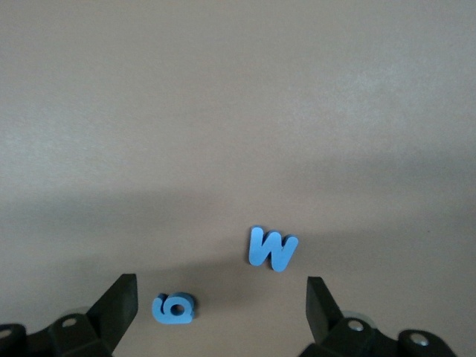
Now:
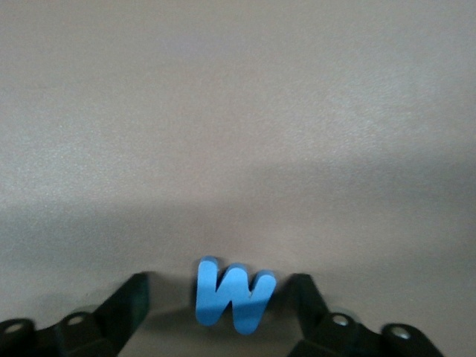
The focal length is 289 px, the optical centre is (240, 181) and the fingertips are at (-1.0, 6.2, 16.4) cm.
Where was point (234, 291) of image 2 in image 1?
[273, 246]
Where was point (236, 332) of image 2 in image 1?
[273, 270]
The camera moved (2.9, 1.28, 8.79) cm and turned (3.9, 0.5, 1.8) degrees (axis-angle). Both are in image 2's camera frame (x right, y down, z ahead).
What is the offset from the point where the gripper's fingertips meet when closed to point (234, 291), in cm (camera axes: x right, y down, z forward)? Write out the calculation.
Match in image 1: (273, 246)
Lens distortion: small
Without the rotation = (273, 246) rotated by (-3.9, -0.5, -1.8) degrees = (273, 266)
Parallax in x = 273 - 234 = 39 px
Pixels from centre = 273 - 240 = 33 px
Depth = (focal length * move right - pixels from centre * move ahead) / parallax = (289 * 2.9 - 33 * 8.79) / 39 = (838.1 - 290.07) / 39 = 548.03 / 39 = 14.1 cm
Right of the camera = (x - centre x) * depth / focal length = (234 - 240) * 14.1 / 289 = -0.3 cm
Down from the camera = (y - centre y) * depth / focal length = (291 - 181) * 14.1 / 289 = 5.4 cm
Offset = (right, down, depth) - fingertips = (-0.3, 5.4, 14.1) - (-1.0, 6.2, 16.4) = (0.7, -0.8, -2.3) cm
Is that point where the fingertips would close? maybe
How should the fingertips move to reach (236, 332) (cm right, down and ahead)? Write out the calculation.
Match in image 1: (273, 270)
Lens distortion: small
Without the rotation = (273, 270) rotated by (-3.9, -0.5, -1.8) degrees = (274, 291)
Parallax in y = 291 - 332 = -41 px
Pixels from centre = 291 - 181 = 110 px
Depth = (focal length * move down - pixels from centre * move ahead) / parallax = (289 * 1.28 - 110 * 8.79) / (-41) = (369.92 - 966.9) / (-41) = -596.98 / (-41) = 14.6 cm
Right of the camera = (x - centre x) * depth / focal length = (236 - 240) * 14.6 / 289 = -0.2 cm
Down from the camera = (y - centre y) * depth / focal length = (332 - 181) * 14.6 / 289 = 7.6 cm
Offset = (right, down, depth) - fingertips = (-0.2, 7.6, 14.6) - (-1.0, 6.2, 16.4) = (0.8, 1.4, -1.8) cm
Is that point where the fingertips would close? maybe
